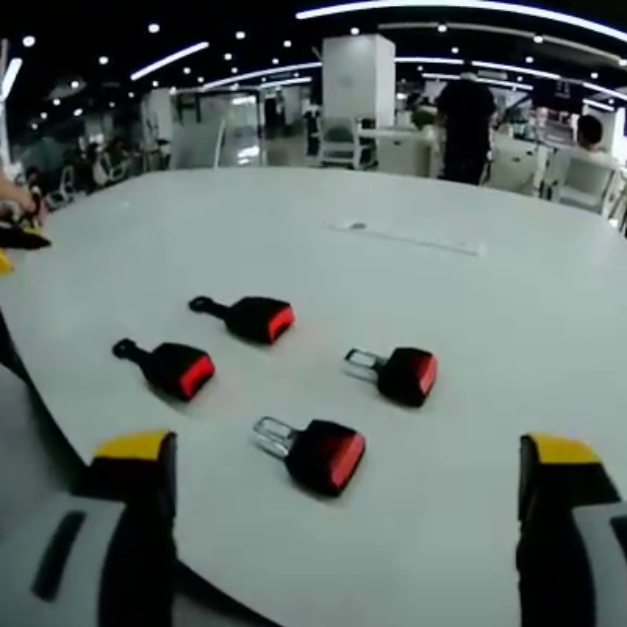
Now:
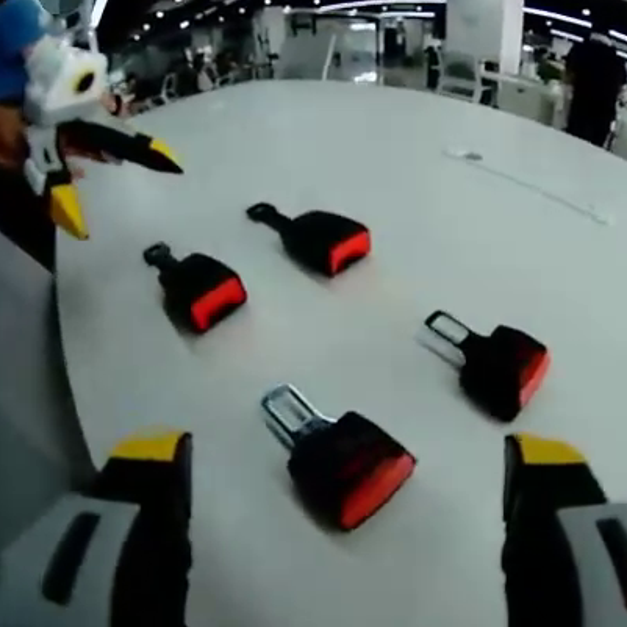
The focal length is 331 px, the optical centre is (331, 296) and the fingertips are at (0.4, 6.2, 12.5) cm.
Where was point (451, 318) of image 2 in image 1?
[362, 352]
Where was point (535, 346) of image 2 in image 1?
[423, 354]
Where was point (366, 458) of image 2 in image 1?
[334, 440]
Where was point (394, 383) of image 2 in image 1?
[335, 401]
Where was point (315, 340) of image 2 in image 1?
[272, 387]
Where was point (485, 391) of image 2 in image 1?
[397, 392]
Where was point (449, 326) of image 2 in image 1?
[362, 357]
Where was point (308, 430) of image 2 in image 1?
[291, 438]
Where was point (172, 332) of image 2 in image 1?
[163, 405]
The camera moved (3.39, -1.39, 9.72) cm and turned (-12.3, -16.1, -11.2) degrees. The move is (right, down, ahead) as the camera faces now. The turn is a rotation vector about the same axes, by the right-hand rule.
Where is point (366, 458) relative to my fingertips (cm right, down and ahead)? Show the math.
Match in image 1: (334, 440)
Lens distortion: large, but it mostly cancels out here
With the camera's turn undone = (334, 440) rotated by (12.3, 16.1, 11.2) degrees = (405, 372)
Shift in y = 372 - 458 = -86 px
Pixels from centre = 372 - 296 = 76 px
Depth = (focal length * move down - pixels from centre * move ahead) / shift = (331 * (-1.39) - 76 * 9.72) / (-86) = (-460.09 - 738.72) / (-86) = -1198.81 / (-86) = 13.9 cm
Right of the camera ≈ 1.7 cm
Down from the camera ≈ 7.5 cm
From the fingertips = (right, down, depth) - fingertips = (1.7, 7.5, 13.9) - (0.4, 6.2, 12.5) = (1.3, 1.3, 1.4) cm
Between the fingers? maybe
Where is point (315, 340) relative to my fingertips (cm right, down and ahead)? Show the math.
Match in image 1: (272, 387)
Lens distortion: too large to triangulate
Depth ≈ 22.7 cm
Right of the camera = (x - centre x) * depth / focal length = (315 - 331) * 22.7 / 331 = -1.1 cm
Down from the camera = (y - centre y) * depth / focal length = (340 - 296) * 22.7 / 331 = 3.0 cm
From the fingertips = (right, down, depth) - fingertips = (-1.1, 3.0, 22.7) - (0.4, 6.2, 12.5) = (-1.5, -3.2, 10.2) cm
Between the fingers? no
